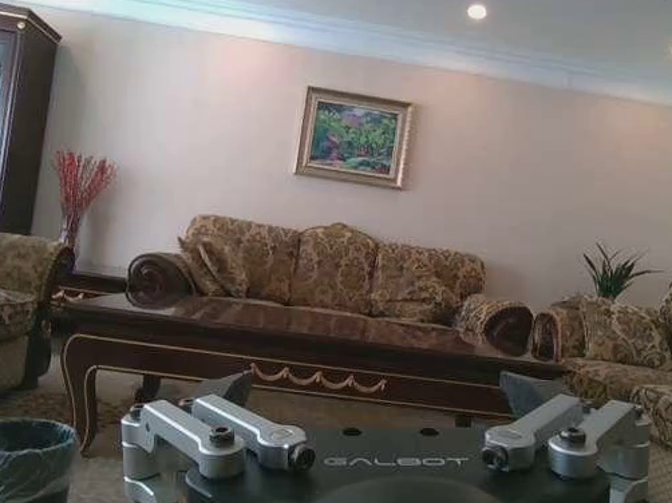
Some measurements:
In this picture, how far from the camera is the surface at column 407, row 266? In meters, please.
~3.495 m
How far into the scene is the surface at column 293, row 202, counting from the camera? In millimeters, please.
~3849 mm
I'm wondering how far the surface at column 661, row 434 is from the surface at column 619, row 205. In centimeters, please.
~261.7 cm
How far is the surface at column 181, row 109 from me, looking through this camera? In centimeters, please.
~383.3 cm
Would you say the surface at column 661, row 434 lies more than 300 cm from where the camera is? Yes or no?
no
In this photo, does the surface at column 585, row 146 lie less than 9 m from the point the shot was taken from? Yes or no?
yes
